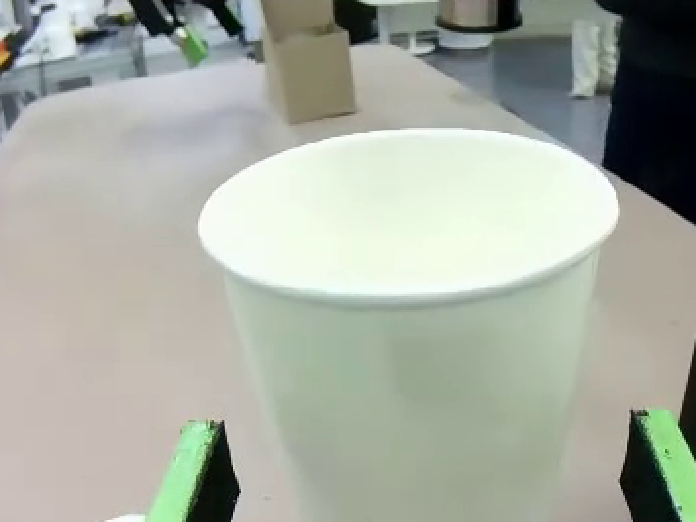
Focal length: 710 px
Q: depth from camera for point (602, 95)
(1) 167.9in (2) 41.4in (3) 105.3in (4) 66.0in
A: (1) 167.9in
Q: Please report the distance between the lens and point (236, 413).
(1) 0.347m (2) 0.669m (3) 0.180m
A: (1) 0.347m
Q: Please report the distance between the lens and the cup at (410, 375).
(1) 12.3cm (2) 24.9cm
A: (1) 12.3cm
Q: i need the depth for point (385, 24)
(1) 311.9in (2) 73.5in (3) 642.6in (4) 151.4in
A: (2) 73.5in
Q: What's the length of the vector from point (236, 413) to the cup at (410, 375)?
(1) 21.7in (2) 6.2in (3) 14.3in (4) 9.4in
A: (4) 9.4in
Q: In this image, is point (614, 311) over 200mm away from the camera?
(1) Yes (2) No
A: (1) Yes
